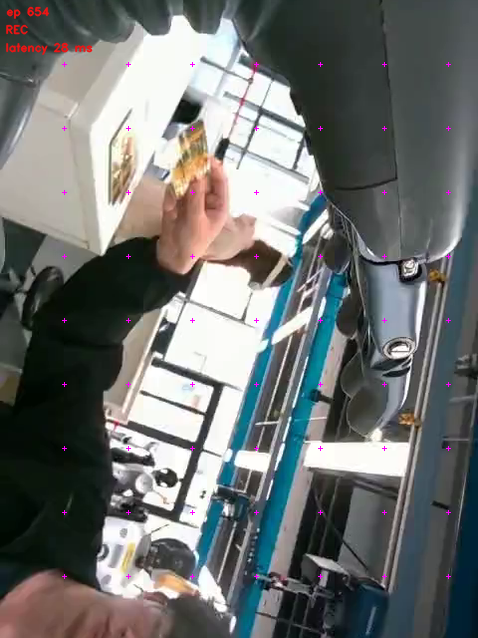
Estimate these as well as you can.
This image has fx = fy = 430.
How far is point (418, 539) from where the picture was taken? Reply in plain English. Approximately 2.49 metres.
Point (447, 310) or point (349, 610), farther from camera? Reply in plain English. Looks like point (447, 310).
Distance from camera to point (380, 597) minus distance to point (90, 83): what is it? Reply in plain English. Approximately 1.67 metres.
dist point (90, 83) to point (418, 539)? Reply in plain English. It comes to 2.88 metres.
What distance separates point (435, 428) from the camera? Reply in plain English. Maybe 2.81 metres.
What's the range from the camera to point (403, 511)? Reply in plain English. Around 2.51 metres.
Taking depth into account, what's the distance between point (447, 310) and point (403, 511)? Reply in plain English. Around 1.49 metres, point to point.
